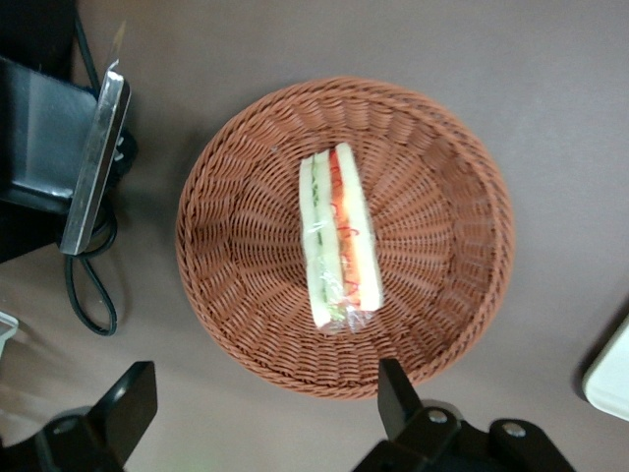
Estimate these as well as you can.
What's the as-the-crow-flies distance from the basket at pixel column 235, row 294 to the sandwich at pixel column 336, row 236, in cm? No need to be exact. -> Around 15cm, point to point.
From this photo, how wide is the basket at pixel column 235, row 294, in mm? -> Maybe 288mm.
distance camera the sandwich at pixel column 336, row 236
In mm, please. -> I'd say 285mm.
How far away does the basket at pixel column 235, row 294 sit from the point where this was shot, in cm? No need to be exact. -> Roughly 39cm from the viewpoint.
